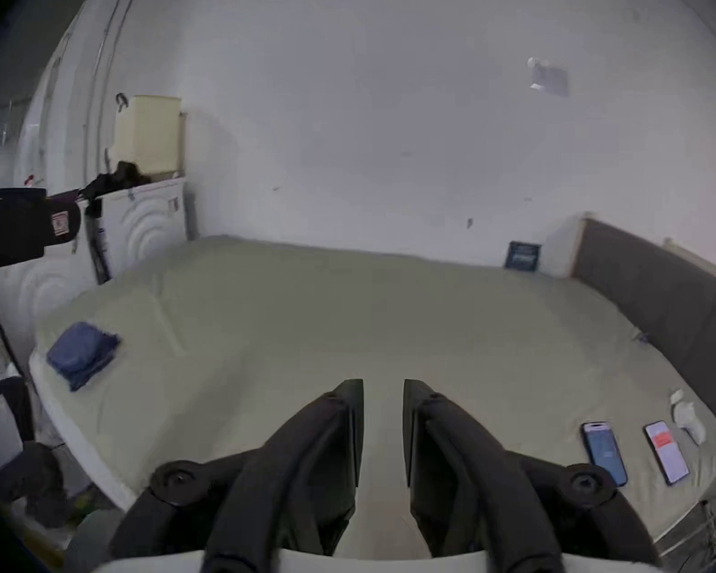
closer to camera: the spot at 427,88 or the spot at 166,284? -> That would be the spot at 166,284.
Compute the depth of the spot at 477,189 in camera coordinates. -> It's 1035 millimeters away.
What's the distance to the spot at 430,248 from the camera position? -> I'd say 1196 millimeters.
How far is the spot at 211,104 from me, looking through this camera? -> About 1106 millimeters from the camera.
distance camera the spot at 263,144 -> Roughly 1159 millimeters from the viewpoint.
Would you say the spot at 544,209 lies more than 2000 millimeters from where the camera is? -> no
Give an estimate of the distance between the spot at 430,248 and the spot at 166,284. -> Best guess: 1140 millimeters.
